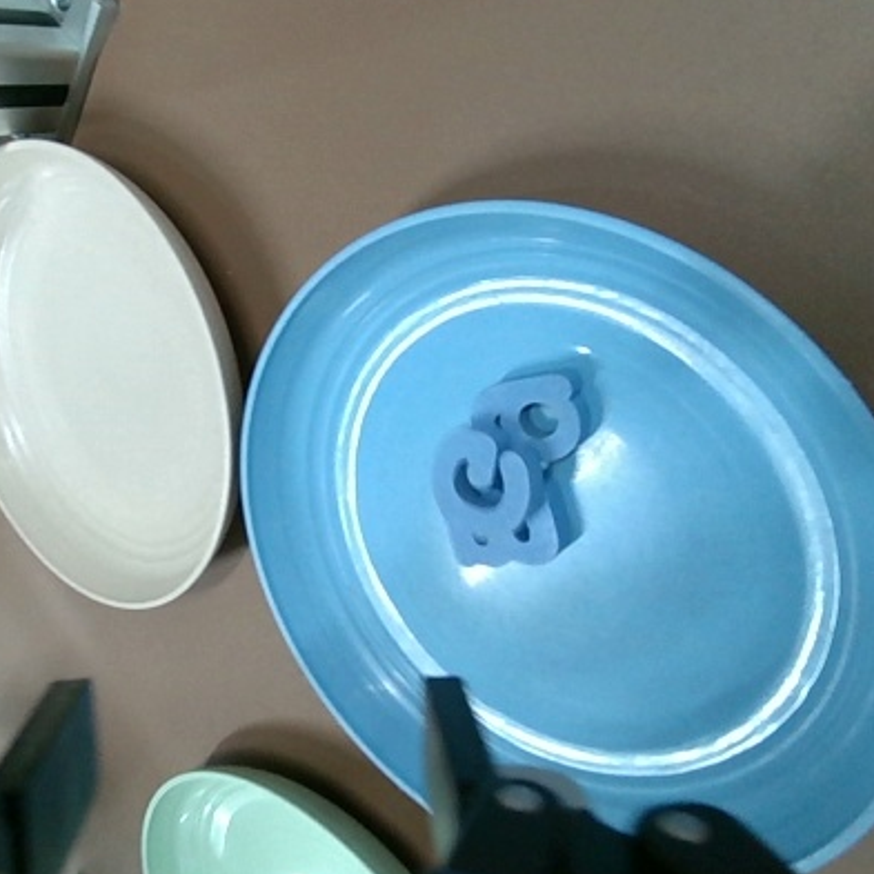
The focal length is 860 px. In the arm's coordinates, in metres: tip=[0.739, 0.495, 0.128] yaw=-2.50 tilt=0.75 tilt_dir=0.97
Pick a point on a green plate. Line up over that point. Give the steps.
Green plate: at (247, 850)
Where the gripper would land: (520, 518)
Gap right in the image ≈ -0.126 m
Gap up in the image ≈ -0.218 m
Image right, in the arm's axes = (cos(yaw), sin(yaw)) = (cos(-2.50), sin(-2.50)) = (-0.801, -0.598)
Image up, in the arm's axes = (-sin(yaw), cos(yaw)) = (0.598, -0.801)
Move = gap right × image right + gap up × image up = -0.126 × (-0.801, -0.598) + (-0.218) × (0.598, -0.801) = (-0.029, 0.250) m
Target = tip + move = (0.739, 0.495) + (-0.029, 0.250) = (0.710, 0.745) m
Length of the move = √((-0.029)² + 0.250²) = 0.252 m
Lined up before moving (within 0.02 m)? 0.252 ≥ 0.02, so no
